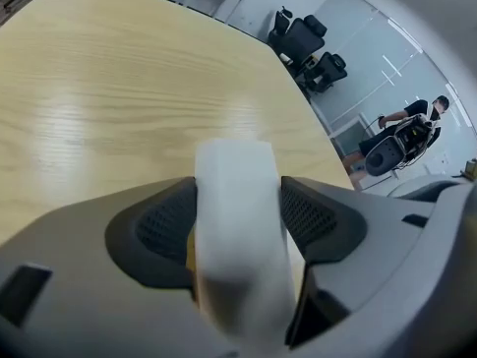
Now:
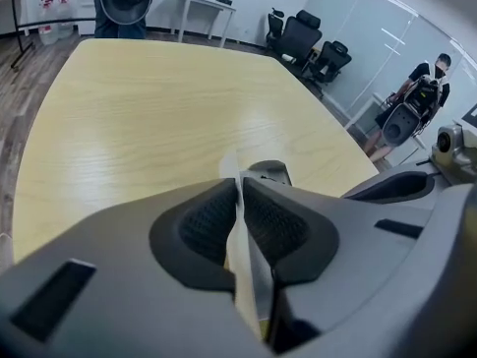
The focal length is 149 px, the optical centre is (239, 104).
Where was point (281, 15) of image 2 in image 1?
[289, 15]
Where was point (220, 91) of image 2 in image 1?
[199, 57]
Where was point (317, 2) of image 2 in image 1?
[327, 12]
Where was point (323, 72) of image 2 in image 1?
[316, 81]
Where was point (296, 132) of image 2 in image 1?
[277, 125]
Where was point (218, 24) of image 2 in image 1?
[225, 7]
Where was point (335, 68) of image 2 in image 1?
[329, 80]
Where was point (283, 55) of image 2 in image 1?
[281, 54]
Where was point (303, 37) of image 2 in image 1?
[305, 42]
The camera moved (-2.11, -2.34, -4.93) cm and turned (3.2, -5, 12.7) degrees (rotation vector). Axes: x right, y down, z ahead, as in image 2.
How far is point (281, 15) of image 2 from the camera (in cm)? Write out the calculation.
Match in image 1: (289, 15)
Lens distortion: too large to triangulate
Depth ≈ 286.6 cm
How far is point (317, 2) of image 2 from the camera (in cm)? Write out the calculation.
Match in image 1: (327, 12)
Lens distortion: too large to triangulate
Depth ≈ 297.9 cm
